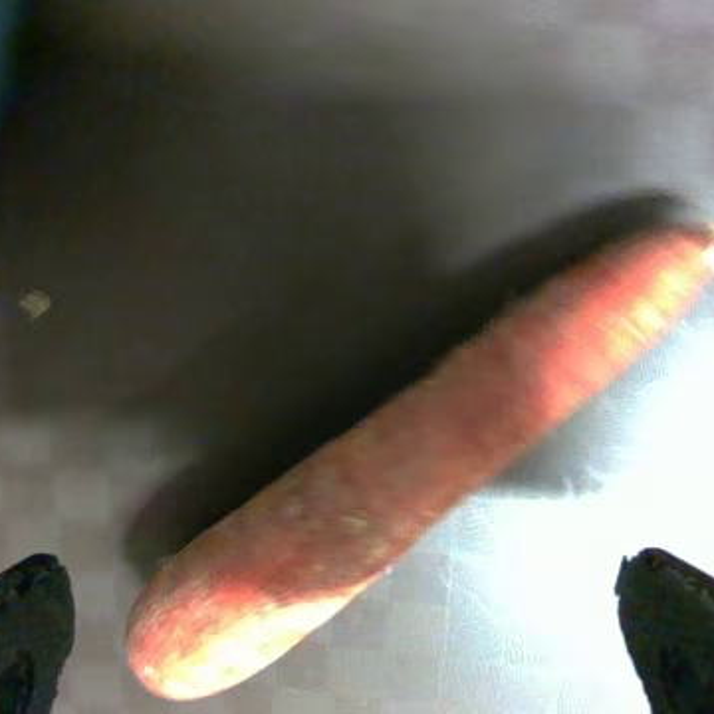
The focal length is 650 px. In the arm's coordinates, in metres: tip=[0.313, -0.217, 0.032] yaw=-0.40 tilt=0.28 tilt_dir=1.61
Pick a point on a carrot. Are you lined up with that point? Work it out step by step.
Carrot: pixel (284, 562)
Where the gripper would land: (345, 539)
Error right in the picture ≈ -0.010 m
Error up in the picture ≈ -0.004 m
Picture right, in the arm's axes = (cos(yaw), sin(yaw)) = (cos(-0.40), sin(-0.40)) = (0.921, -0.389)
Picture up, in the arm's axes = (-sin(yaw), cos(yaw)) = (0.389, 0.921)
Move = error right × picture right + error up × picture up = -0.010 × (0.921, -0.389) + (-0.004) × (0.389, 0.921) = (-0.011, 0.000) m
Goal = tip + move = (0.313, -0.217) + (-0.011, 0.000) = (0.302, -0.217) m
Length of the move = √((-0.011)² + 0.000²) = 0.011 m
Lined up (within 0.02 m)? 0.011 < 0.02, so yes
